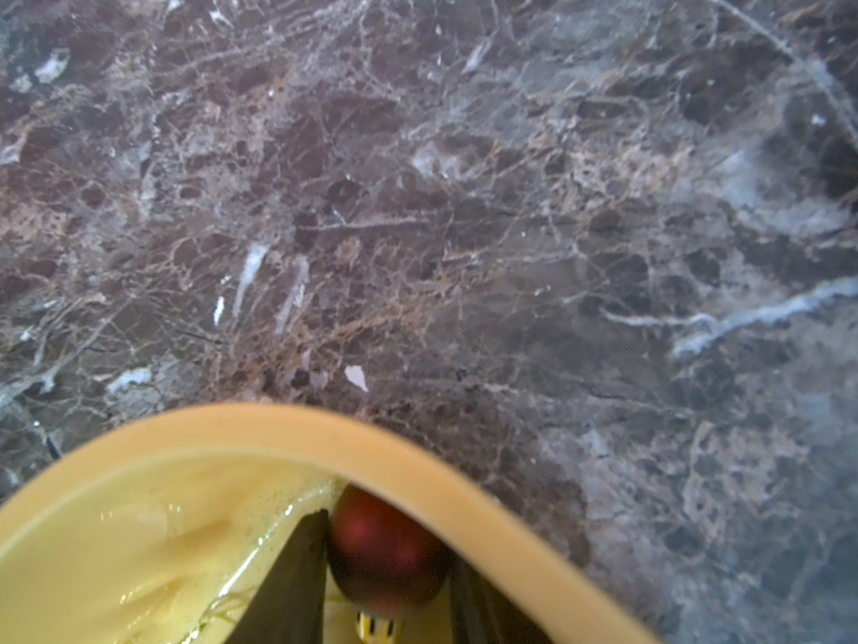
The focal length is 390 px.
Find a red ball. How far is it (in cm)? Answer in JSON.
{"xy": [389, 562], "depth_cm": 7.8}
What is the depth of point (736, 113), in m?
0.11
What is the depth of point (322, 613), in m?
0.08
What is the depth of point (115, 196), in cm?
14.5
